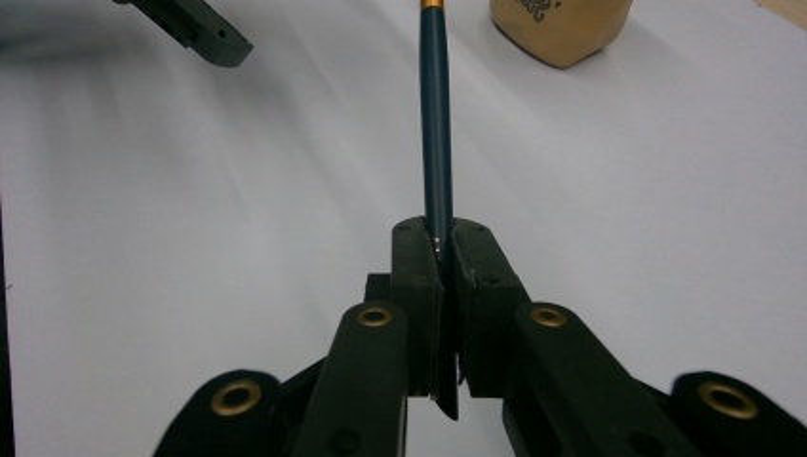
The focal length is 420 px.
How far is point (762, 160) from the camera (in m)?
0.23
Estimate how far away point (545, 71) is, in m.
0.26
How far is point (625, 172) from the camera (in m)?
0.22
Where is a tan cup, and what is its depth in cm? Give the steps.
Location: (562, 29)
Edges: (507, 34), (617, 34)
Span in pixels = 617 − 507 = 110 px
True span ≈ 6.6 cm
Depth = focal length × true span ÷ span in pixels = 420 × 6.6 ÷ 110 = 25.2 cm
